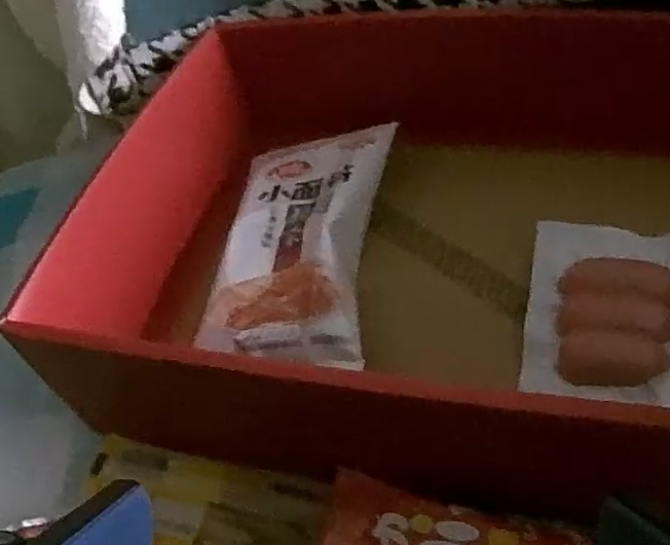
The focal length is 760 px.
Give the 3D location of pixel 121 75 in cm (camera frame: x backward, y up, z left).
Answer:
(-36.2, 9.8, 10.6)

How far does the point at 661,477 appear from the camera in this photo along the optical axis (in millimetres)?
182

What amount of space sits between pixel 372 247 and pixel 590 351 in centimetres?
10.8

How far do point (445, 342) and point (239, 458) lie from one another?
0.085 metres

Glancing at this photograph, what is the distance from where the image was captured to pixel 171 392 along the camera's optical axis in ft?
0.771

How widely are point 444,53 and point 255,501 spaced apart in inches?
7.94

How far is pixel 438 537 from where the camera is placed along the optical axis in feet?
0.708

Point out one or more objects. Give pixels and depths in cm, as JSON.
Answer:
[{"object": "red box", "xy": [486, 448], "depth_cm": 19.7}, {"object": "yellow packet", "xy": [198, 510], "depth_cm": 25.0}, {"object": "white noodle-snack packet", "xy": [301, 253], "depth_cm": 29.2}]

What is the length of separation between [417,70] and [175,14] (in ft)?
0.397

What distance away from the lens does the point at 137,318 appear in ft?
1.031

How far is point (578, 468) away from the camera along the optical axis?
191mm

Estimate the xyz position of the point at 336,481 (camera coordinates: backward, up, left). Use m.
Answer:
(-0.233, -0.065, 0.000)

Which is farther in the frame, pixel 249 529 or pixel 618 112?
pixel 618 112

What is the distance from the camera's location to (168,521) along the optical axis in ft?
0.821

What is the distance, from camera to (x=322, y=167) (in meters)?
0.333

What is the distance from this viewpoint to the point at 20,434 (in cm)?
30.3

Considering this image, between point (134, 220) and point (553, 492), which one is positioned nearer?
point (553, 492)

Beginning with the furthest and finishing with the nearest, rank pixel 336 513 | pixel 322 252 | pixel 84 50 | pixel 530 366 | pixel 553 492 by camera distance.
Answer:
1. pixel 84 50
2. pixel 322 252
3. pixel 530 366
4. pixel 336 513
5. pixel 553 492
